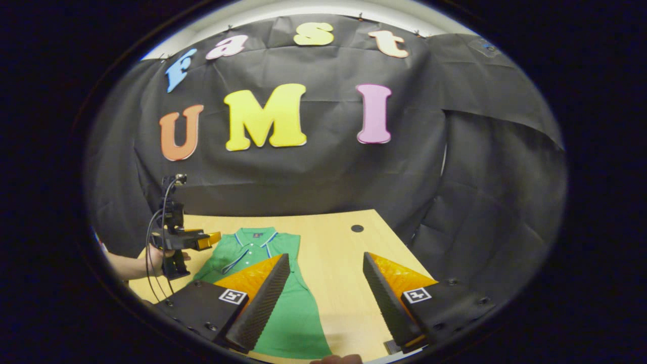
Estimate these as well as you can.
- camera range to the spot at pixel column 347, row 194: 72 cm.
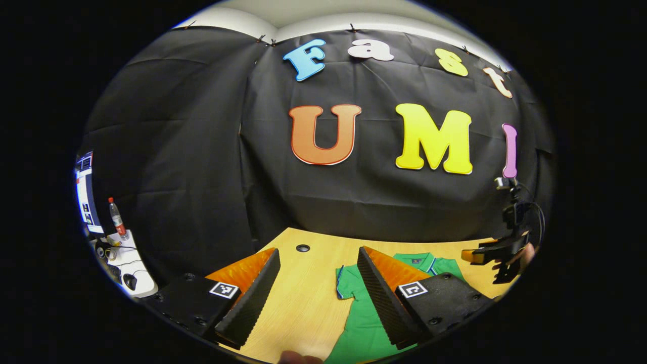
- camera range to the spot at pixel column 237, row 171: 64 cm.
